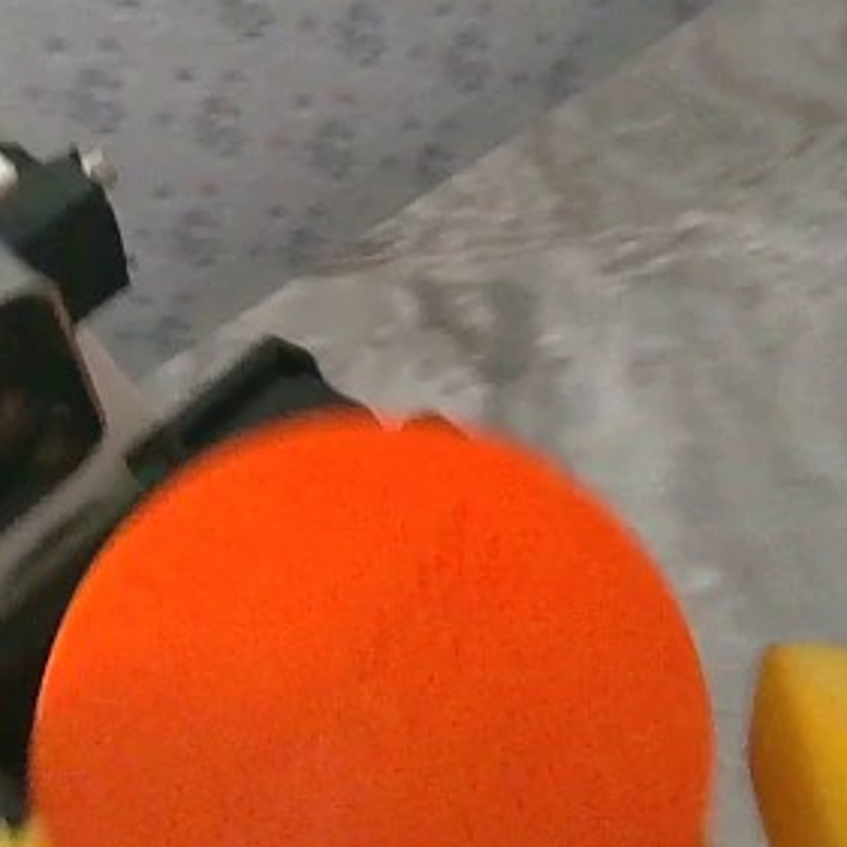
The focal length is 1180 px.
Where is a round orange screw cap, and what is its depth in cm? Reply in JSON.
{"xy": [375, 727], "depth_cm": 8.1}
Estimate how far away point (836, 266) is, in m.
0.610
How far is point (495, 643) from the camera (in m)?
0.084
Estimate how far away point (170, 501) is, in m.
0.092
